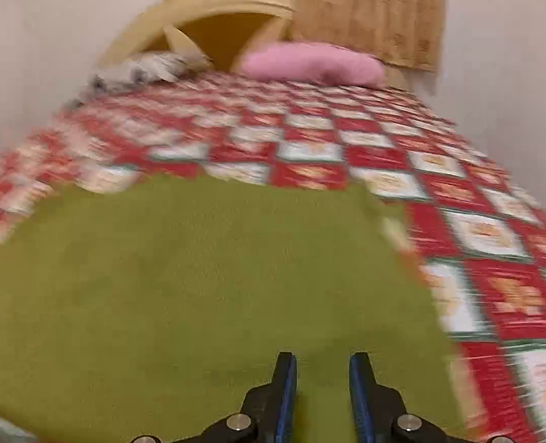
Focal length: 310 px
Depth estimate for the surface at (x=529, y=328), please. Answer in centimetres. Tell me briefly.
In this image, the depth of the surface at (x=529, y=328) is roughly 15.7 centimeters.
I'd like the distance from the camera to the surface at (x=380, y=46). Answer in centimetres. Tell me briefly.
The estimated depth of the surface at (x=380, y=46) from the camera is 132.2 centimeters.
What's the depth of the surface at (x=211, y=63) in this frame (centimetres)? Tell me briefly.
In camera coordinates, the surface at (x=211, y=63) has a depth of 150.1 centimeters.
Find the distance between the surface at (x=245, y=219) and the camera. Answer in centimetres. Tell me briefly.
Seen from the camera, the surface at (x=245, y=219) lies at a depth of 25.7 centimeters.
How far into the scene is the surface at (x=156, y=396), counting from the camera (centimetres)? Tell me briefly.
Relative to the camera, the surface at (x=156, y=396) sits at a depth of 12.6 centimeters.
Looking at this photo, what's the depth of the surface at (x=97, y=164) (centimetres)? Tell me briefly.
From the viewpoint of this photo, the surface at (x=97, y=164) is 43.8 centimeters away.
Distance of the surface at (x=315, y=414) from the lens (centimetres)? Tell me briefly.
Relative to the camera, the surface at (x=315, y=414) sits at a depth of 11.6 centimeters.
